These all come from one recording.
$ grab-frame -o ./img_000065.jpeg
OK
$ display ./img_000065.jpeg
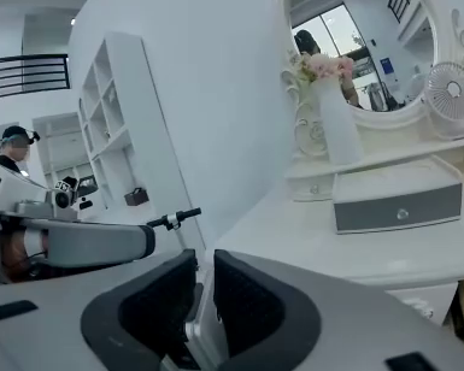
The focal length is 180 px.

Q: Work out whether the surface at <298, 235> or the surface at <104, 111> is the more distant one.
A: The surface at <104, 111>.
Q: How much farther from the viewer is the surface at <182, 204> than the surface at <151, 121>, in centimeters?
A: 14.5 centimetres.
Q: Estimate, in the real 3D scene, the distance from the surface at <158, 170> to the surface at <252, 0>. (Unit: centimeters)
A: 93.4 centimetres.
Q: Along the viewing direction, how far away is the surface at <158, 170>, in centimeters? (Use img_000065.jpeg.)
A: 95.6 centimetres.
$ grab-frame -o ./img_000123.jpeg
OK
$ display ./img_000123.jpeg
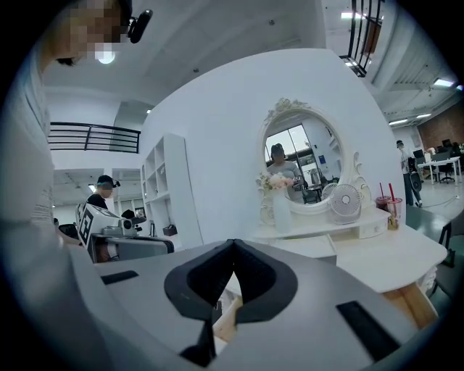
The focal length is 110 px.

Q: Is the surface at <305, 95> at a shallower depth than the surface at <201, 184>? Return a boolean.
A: True
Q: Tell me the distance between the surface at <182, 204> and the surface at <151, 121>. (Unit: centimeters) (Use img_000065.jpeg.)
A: 53.1 centimetres.
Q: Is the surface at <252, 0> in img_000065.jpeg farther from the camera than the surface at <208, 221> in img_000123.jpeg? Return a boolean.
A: False
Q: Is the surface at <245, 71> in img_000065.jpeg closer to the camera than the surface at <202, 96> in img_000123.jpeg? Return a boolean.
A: True
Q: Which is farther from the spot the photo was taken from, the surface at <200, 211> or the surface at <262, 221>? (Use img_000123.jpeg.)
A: The surface at <200, 211>.
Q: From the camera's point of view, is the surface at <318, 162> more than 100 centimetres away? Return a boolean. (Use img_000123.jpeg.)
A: False
